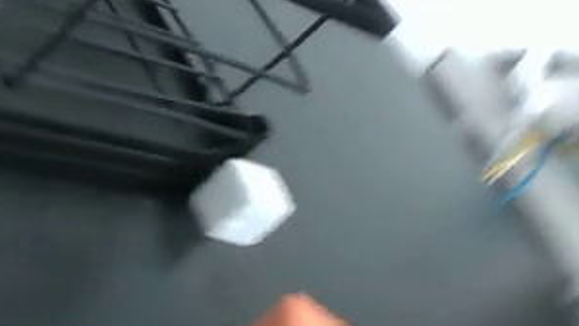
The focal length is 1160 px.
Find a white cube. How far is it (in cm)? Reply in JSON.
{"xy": [240, 201], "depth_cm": 60.3}
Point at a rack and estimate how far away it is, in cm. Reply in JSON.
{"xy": [82, 74], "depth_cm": 60.8}
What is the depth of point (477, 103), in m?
1.374
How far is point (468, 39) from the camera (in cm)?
139.2
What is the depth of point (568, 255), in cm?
128.3
